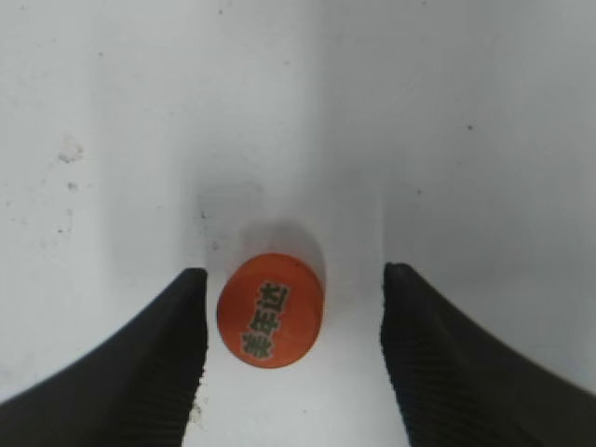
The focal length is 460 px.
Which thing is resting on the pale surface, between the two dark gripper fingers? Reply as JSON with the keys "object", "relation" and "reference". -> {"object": "round orange-red piece", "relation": "on", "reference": "pale surface"}
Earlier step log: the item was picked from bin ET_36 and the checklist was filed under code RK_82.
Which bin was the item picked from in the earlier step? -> The item was picked from bin ET_36.
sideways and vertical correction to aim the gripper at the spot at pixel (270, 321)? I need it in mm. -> The offset is 7 millimetres to the left and 3 millimetres down.
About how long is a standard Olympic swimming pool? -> A standard Olympic swimming pool is 50 metres long.
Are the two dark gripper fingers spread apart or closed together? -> The two gripper fingers are spread apart.
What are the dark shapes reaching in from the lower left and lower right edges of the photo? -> They are the fingers of the gripper.
